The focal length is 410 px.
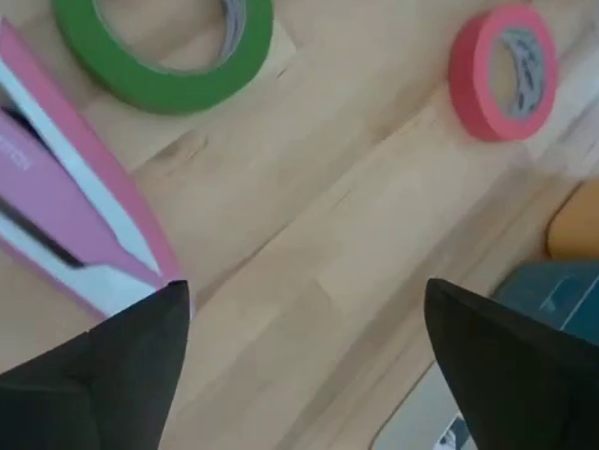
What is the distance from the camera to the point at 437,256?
0.375 m

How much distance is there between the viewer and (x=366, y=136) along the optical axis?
320 mm

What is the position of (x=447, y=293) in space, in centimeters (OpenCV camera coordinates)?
(3.5, 1.6, 9.8)

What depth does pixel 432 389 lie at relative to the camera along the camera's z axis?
1.158 feet

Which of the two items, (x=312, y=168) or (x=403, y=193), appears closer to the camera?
(x=312, y=168)

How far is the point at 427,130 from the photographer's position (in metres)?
0.353

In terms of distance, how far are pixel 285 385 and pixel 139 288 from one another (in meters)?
0.146

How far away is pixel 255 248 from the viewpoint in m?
0.278

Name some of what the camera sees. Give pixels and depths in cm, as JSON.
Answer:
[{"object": "pink stapler", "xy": [40, 213], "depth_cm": 18.5}]

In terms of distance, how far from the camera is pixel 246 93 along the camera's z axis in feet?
0.874

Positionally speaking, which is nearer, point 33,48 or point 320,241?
point 33,48

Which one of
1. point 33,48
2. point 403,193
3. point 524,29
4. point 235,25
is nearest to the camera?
point 33,48

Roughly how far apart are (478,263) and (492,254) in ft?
0.067

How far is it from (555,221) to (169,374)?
47.5 centimetres

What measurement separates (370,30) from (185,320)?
28.8 cm

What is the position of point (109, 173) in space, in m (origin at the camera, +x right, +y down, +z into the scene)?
(-0.097, -0.026, 0.199)

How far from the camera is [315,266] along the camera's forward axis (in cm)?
30.6

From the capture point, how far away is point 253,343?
0.285 metres
